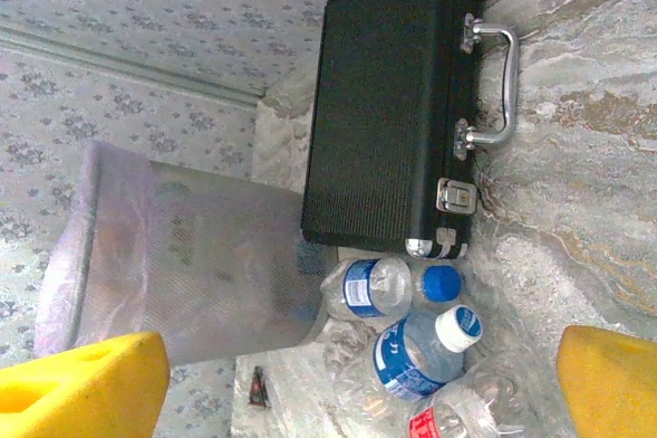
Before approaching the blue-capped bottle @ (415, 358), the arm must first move 4 cm to the right and 19 cm down.
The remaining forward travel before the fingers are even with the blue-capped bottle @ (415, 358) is 18 cm.
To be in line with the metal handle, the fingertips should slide 10 cm to the right.
